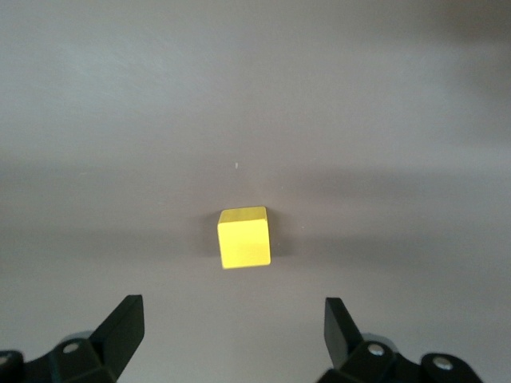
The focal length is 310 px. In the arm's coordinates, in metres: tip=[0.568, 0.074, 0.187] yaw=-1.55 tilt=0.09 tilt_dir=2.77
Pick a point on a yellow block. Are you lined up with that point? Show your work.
Yellow block: at (245, 236)
Going straight down, the gripper lands at: (250, 223)
Error right in the image ≈ -0.005 m
Error up in the image ≈ -0.014 m
Image right, in the arm's axes = (cos(yaw), sin(yaw)) = (cos(-1.55), sin(-1.55)) = (0.021, -1.000)
Image up, in the arm's axes = (-sin(yaw), cos(yaw)) = (1.000, 0.021)
Move = error right × image right + error up × image up = -0.005 × (0.021, -1.000) + (-0.014) × (1.000, 0.021) = (-0.014, 0.005) m
New position = tip + move = (0.568, 0.074) + (-0.014, 0.005) = (0.554, 0.079) m
Length of the move = √((-0.014)² + 0.005²) = 0.015 m
Lined up (within 0.02 m)? 0.015 < 0.02, so yes
